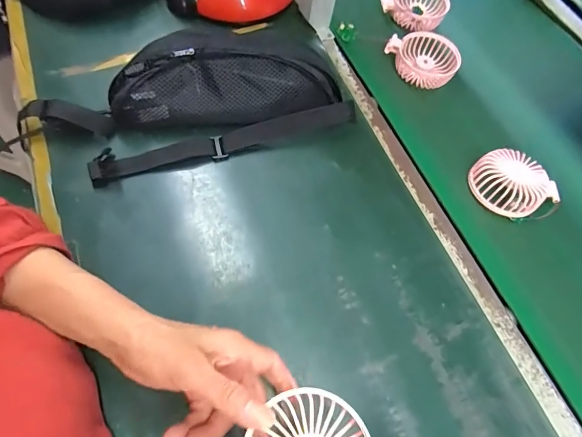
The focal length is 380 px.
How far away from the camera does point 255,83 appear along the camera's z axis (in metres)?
0.449

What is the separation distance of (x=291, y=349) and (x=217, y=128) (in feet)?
0.897

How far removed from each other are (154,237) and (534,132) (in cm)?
67.3

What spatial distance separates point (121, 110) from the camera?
436 millimetres

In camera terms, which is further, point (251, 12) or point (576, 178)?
point (576, 178)

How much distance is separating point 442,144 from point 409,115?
6.7 centimetres

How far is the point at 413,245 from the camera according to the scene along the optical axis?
436mm

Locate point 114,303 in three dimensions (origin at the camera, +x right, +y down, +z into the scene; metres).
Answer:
(-0.136, 0.065, 0.288)

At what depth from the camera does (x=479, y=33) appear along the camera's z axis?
31.03 inches

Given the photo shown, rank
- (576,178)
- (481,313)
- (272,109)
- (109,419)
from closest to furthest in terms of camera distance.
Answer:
(109,419) < (481,313) < (272,109) < (576,178)

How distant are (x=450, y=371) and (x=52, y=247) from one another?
1.269 feet

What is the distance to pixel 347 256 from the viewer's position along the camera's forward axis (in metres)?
0.421

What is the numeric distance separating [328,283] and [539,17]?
2.242ft

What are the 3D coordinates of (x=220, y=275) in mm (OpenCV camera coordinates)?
(-75, 61, 401)

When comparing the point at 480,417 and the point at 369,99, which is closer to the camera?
the point at 480,417

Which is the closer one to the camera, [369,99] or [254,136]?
[254,136]

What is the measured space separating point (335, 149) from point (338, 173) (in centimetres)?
3.2

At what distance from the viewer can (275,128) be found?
461 mm

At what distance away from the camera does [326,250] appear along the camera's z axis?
42.2cm

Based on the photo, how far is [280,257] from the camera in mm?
414

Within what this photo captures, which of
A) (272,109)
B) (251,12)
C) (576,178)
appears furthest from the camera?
(576,178)

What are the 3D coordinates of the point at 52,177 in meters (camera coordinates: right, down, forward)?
(-0.278, -0.048, 0.432)

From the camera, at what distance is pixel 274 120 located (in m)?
0.458
